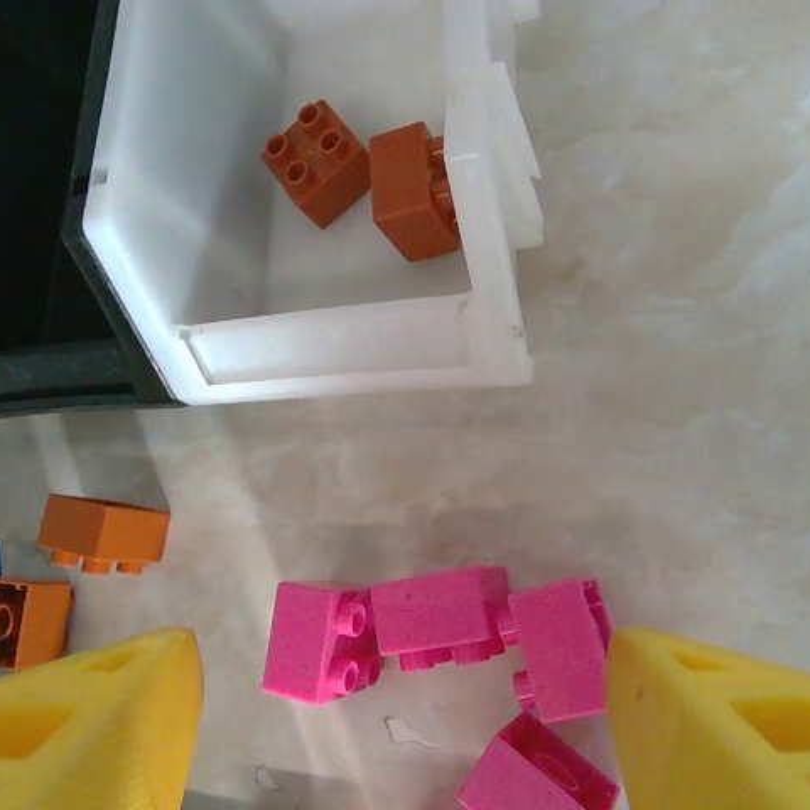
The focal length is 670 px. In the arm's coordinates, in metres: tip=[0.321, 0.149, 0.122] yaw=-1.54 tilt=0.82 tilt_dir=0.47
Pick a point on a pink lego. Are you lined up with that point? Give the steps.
Pink lego: at (323, 657)
Going straight down, the gripper lands at: (537, 634)
Gap right in the picture ≈ -0.061 m
Gap up in the picture ≈ -0.007 m
Picture right, in the arm's axes = (cos(yaw), sin(yaw)) = (cos(-1.54), sin(-1.54)) = (0.031, -1.000)
Picture up, in the arm's axes = (-sin(yaw), cos(yaw)) = (1.000, 0.031)
Move = gap right * picture right + gap up * picture up = -0.061 * (0.031, -1.000) + (-0.007) * (1.000, 0.031) = (-0.009, 0.061) m
Goal = tip + move = (0.321, 0.149) + (-0.009, 0.061) = (0.312, 0.210) m
Distance to move = sqrt((-0.009)^2 + 0.061^2) = 0.062 m
Lined up (within 0.02 m)? 0.062 >= 0.02, so no
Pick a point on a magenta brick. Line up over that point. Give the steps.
Magenta brick: at (436, 616)
Going straight down, the gripper lands at: (537, 634)
Gap right in the picture ≈ -0.027 m
Gap up in the picture ≈ 0.004 m
Picture right, in the arm's axes = (cos(yaw), sin(yaw)) = (cos(-1.54), sin(-1.54)) = (0.031, -1.000)
Picture up, in the arm's axes = (-sin(yaw), cos(yaw)) = (1.000, 0.031)
Move = gap right * picture right + gap up * picture up = -0.027 * (0.031, -1.000) + 0.004 * (1.000, 0.031) = (0.003, 0.027) m
Goal = tip + move = (0.321, 0.149) + (0.003, 0.027) = (0.324, 0.176) m
Distance to move = sqrt(0.003^2 + 0.027^2) = 0.027 m
Lined up to begin with (within 0.02 m)? 0.027 >= 0.02, so no
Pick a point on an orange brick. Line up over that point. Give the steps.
Orange brick: at (93, 532)
Going straight down, the gripper lands at: (537, 634)
Gap right in the picture ≈ -0.152 m
Gap up in the picture ≈ 0.032 m
Picture right, in the arm's axes = (cos(yaw), sin(yaw)) = (cos(-1.54), sin(-1.54)) = (0.031, -1.000)
Picture up, in the arm's axes = (-sin(yaw), cos(yaw)) = (1.000, 0.031)
Move = gap right * picture right + gap up * picture up = -0.152 * (0.031, -1.000) + 0.032 * (1.000, 0.031) = (0.027, 0.153) m
Goal = tip + move = (0.321, 0.149) + (0.027, 0.153) = (0.348, 0.302) m
Distance to move = sqrt(0.027^2 + 0.153^2) = 0.155 m
Lined up to begin with (within 0.02 m)? 0.155 >= 0.02, so no
